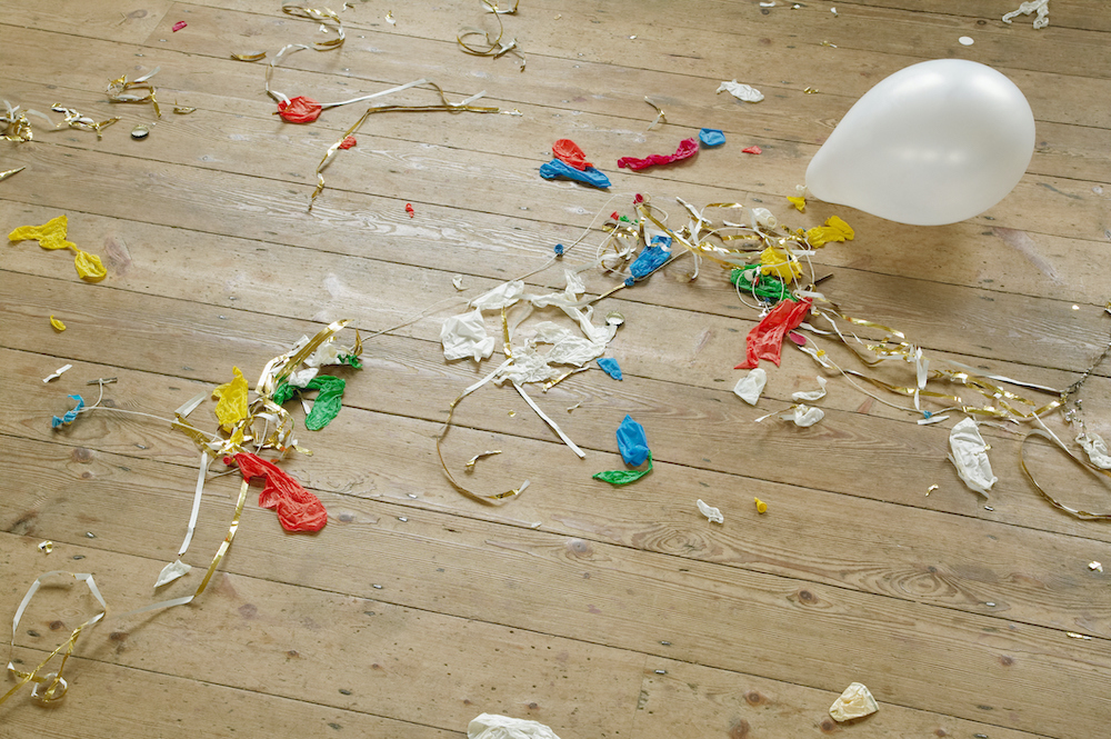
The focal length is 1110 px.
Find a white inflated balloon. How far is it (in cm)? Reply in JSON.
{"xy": [929, 146], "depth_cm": 136.0}
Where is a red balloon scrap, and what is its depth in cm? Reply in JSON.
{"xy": [283, 495], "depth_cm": 129.2}
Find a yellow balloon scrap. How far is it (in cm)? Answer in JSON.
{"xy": [59, 241], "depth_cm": 150.9}
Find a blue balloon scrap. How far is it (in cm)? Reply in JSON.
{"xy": [573, 173], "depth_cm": 157.5}
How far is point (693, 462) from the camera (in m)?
1.33
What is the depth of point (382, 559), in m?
1.26
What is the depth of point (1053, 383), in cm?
139.7
